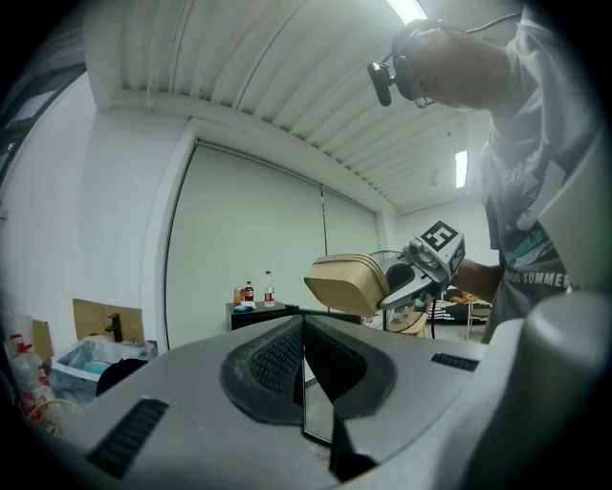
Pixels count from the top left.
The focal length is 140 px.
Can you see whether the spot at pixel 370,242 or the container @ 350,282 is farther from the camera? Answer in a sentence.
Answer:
In this photo, of the spot at pixel 370,242 and the container @ 350,282, the more distant one is the spot at pixel 370,242.
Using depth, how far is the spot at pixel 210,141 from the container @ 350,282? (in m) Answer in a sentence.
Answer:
The spot at pixel 210,141 and the container @ 350,282 sit about 1.76 meters from each other.
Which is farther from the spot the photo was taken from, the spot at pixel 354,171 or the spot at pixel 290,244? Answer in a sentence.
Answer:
Between the spot at pixel 290,244 and the spot at pixel 354,171, the one that lies farther from the camera is the spot at pixel 354,171.
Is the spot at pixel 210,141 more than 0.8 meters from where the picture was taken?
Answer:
Yes
